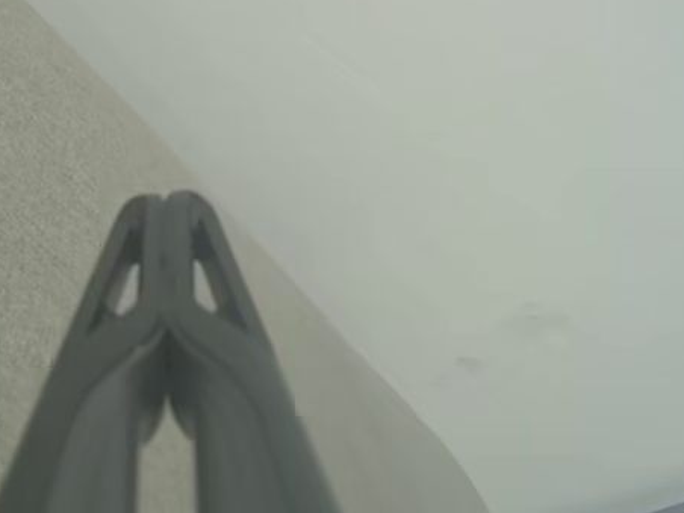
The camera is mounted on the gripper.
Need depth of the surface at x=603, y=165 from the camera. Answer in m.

Looks like 0.804 metres.

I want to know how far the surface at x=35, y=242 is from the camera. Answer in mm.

The surface at x=35, y=242 sits about 269 millimetres away.

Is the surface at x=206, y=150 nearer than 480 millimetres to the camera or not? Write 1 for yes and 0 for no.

0

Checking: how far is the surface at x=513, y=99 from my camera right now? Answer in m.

Maybe 0.734 metres.

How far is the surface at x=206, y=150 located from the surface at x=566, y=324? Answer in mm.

roughly 489 millimetres

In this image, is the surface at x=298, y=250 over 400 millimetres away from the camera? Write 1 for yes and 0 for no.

1

